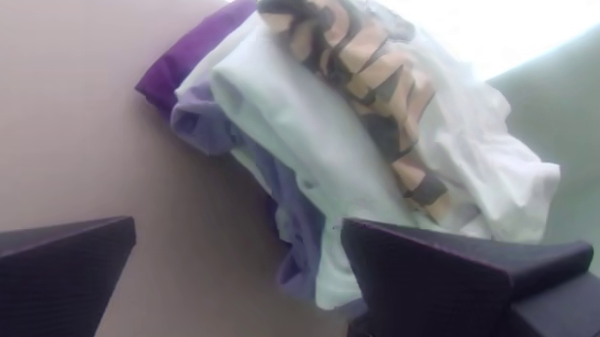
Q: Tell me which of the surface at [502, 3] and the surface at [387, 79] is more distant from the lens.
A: the surface at [502, 3]
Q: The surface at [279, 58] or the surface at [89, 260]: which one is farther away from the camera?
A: the surface at [279, 58]
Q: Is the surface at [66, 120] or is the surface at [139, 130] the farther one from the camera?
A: the surface at [139, 130]
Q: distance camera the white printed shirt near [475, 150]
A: 22.7 cm
